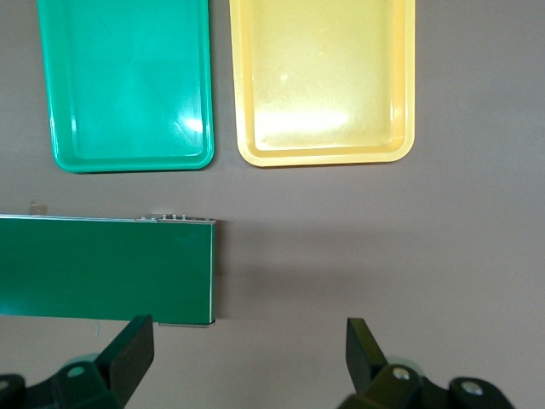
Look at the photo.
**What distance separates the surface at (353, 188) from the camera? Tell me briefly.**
About 524 millimetres from the camera.

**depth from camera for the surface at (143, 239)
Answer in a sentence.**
The depth is 471 millimetres.

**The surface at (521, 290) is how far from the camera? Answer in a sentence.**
Its depth is about 535 millimetres.

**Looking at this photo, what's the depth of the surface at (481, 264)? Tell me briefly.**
532 millimetres from the camera.

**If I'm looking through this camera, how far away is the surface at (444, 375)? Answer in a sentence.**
It's about 554 millimetres away.

